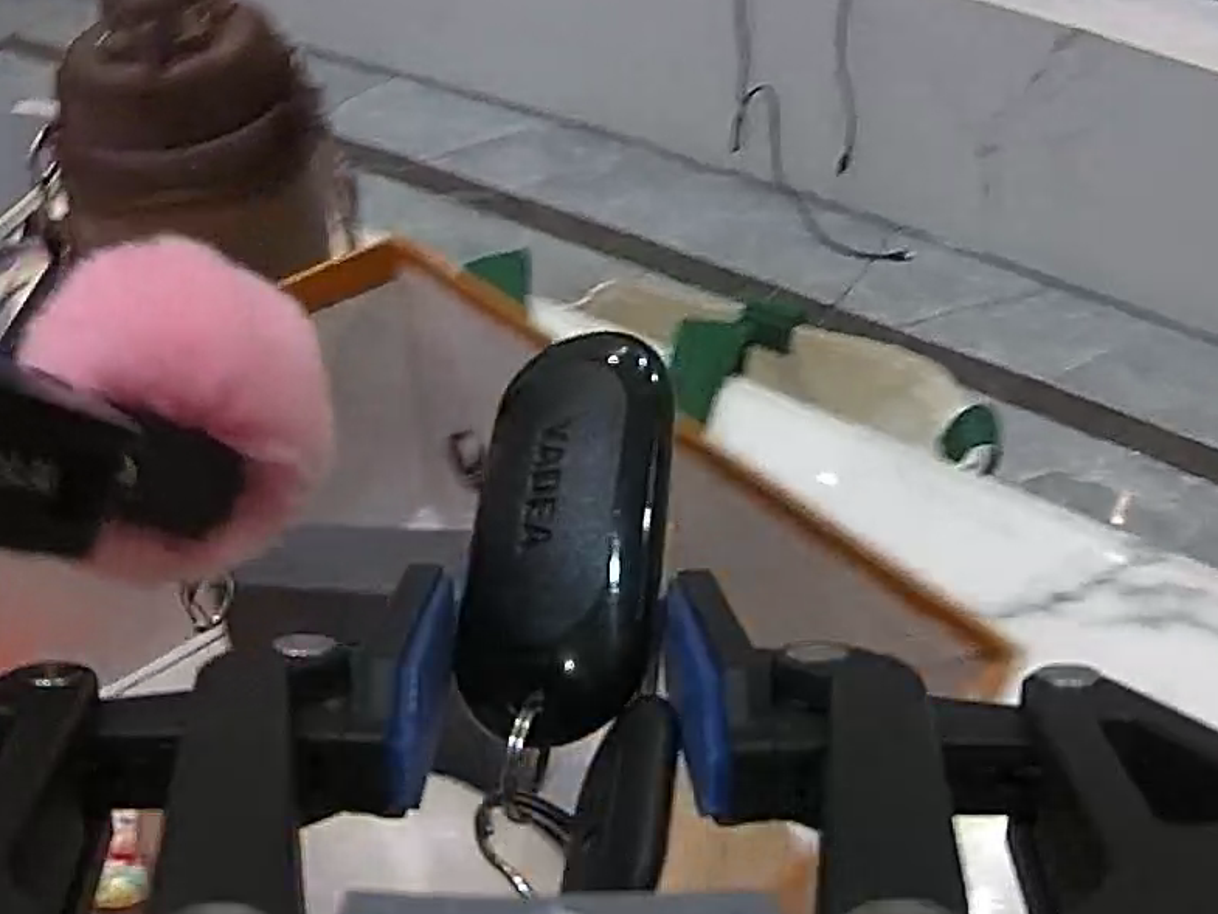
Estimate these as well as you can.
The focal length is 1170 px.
1. What's the distance to the black key fob at (560, 604) from the camera position in inches? Tell me briefly.
In this image, the depth of the black key fob at (560, 604) is roughly 5.2 in.
2. Looking at the picture, what's the actual width of the black key fob at (560, 604) in inches? Tell me briefly.
Side to side, the width of the black key fob at (560, 604) is about 0.9 in.
